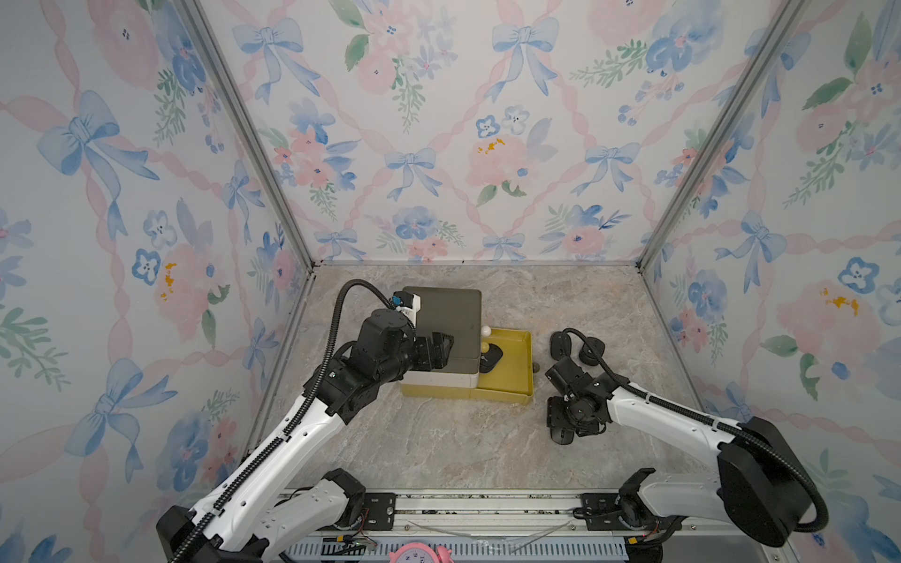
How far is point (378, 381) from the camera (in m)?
0.527
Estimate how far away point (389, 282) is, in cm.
118.2
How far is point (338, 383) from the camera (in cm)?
49.0
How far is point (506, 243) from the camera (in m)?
1.221
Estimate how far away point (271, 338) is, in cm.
104.3
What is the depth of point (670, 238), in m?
1.135
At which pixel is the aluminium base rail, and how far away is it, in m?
(446, 516), 0.763 m
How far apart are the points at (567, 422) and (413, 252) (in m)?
0.756
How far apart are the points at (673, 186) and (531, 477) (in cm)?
91.6
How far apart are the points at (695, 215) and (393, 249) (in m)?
0.942
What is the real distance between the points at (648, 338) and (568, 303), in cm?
25.2
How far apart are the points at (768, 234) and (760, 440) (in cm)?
56.1
